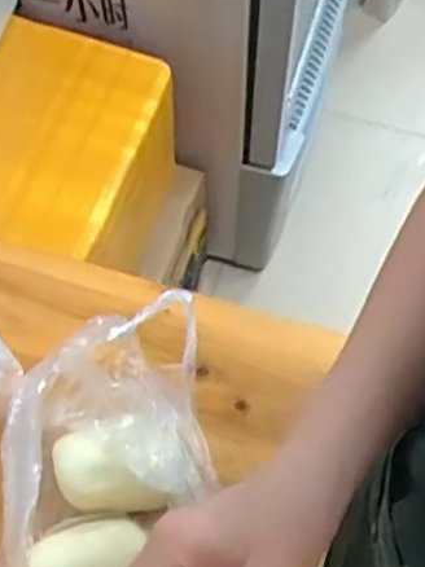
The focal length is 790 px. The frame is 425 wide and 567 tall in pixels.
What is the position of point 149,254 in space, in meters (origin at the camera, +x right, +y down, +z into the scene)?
(-0.097, -0.043, 1.215)

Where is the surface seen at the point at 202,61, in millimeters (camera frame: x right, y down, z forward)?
(-16, -299, 1130)

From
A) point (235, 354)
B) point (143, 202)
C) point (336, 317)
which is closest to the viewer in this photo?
point (235, 354)

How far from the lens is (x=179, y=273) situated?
4.172ft

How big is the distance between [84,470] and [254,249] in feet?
3.24

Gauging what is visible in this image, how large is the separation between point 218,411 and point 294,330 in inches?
3.90

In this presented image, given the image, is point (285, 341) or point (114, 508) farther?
point (285, 341)

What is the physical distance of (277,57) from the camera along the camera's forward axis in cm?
103.2

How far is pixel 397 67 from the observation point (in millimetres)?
1709

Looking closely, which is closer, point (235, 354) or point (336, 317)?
point (235, 354)

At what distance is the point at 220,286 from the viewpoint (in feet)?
4.95

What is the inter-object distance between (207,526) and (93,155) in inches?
27.16

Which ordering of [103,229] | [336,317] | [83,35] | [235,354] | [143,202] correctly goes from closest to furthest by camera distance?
[235,354], [103,229], [83,35], [143,202], [336,317]

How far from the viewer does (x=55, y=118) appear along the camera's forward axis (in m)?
0.94

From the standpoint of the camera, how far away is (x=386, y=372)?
381 mm

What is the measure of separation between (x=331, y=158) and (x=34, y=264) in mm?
985

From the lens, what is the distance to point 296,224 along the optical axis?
1.54 metres

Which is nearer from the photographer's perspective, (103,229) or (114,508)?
(114,508)

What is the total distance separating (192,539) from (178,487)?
202mm

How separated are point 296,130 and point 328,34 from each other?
0.18 meters

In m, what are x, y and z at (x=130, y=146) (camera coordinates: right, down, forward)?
(-0.097, -0.156, 0.941)

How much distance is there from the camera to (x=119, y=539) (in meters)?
0.55

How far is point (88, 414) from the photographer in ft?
1.96
